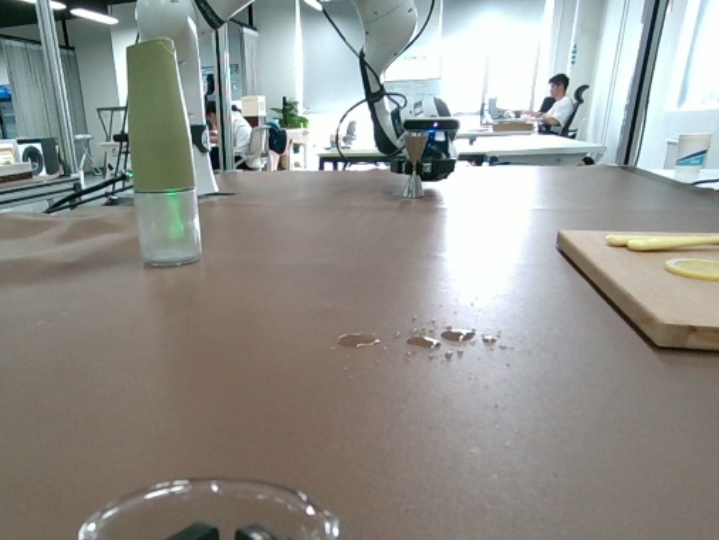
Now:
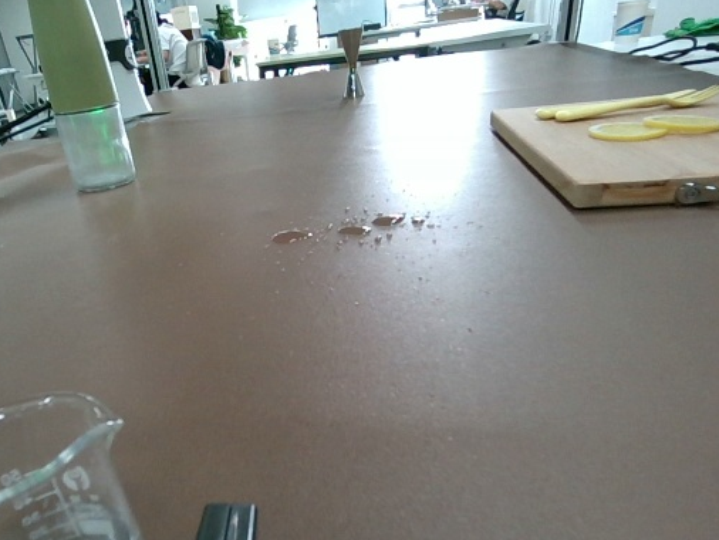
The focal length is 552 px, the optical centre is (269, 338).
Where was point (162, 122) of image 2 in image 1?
[228, 203]
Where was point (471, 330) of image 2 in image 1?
[556, 475]
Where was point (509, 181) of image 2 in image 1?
[582, 307]
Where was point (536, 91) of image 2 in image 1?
[601, 213]
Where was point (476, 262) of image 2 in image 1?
[555, 394]
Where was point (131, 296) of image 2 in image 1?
[195, 385]
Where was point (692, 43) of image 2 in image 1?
out of view
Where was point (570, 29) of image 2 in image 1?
[630, 153]
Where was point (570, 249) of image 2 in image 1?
[657, 392]
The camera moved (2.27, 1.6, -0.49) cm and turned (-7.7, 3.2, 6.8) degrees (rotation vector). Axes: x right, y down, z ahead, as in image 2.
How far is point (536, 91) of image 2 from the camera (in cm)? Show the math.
In image 1: (601, 213)
Lens distortion: small
Corrected for the turn = (601, 213) rotated by (7.7, -3.2, -6.8) degrees = (553, 100)
Disparity in x = 553 - 536 = 17 px
Pixels from centre = 553 - 269 = 284 px
Depth = (focal length × move right - pixels from centre × move ahead) / disparity = (552 × 2.27 - 284 × (-0.49)) / 17 = (1253.04 - (-139.16)) / 17 = 1392.2 / 17 = 81.9 cm
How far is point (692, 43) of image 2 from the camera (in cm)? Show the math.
In image 1: out of view, so can't triangulate
Depth ≈ 108.9 cm
